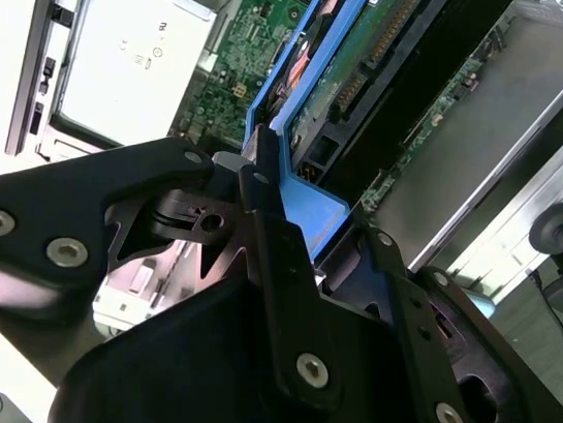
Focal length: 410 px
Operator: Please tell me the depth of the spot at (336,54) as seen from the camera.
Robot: 0.141 m from the camera.
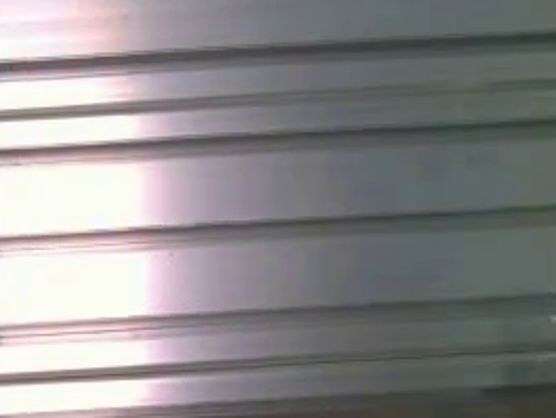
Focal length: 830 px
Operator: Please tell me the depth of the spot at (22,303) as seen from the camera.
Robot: 0.366 m from the camera.
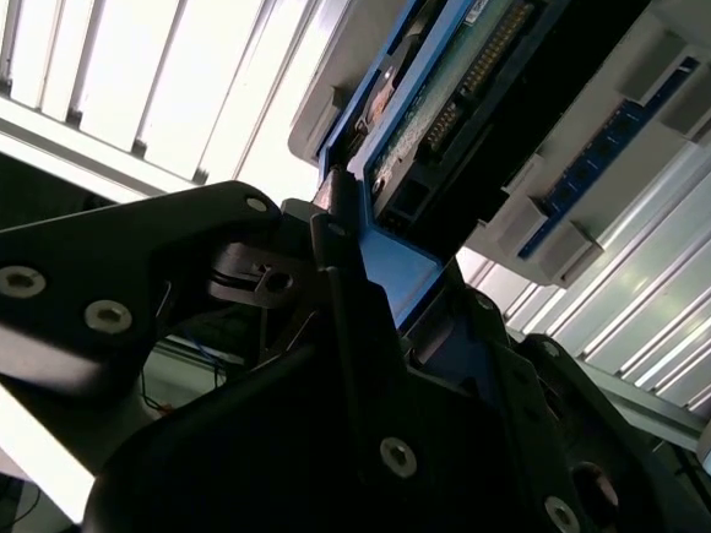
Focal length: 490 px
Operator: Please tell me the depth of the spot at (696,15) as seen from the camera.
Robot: 0.248 m from the camera.
